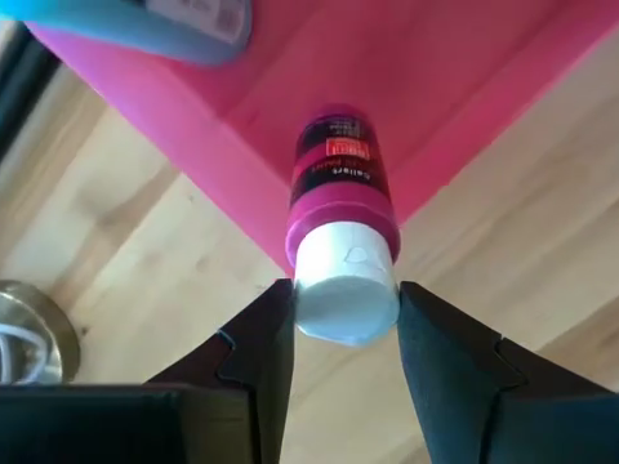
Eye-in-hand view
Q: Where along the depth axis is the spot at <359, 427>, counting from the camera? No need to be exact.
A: about 28 cm
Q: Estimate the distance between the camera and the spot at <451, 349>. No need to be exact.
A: about 7 cm
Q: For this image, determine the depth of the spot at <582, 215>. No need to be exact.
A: about 22 cm
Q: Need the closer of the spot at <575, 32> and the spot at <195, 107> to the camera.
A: the spot at <575, 32>
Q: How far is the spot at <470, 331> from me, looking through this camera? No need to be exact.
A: about 8 cm
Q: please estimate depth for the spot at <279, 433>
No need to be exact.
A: about 9 cm
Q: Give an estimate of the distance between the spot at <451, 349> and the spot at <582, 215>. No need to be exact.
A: about 19 cm
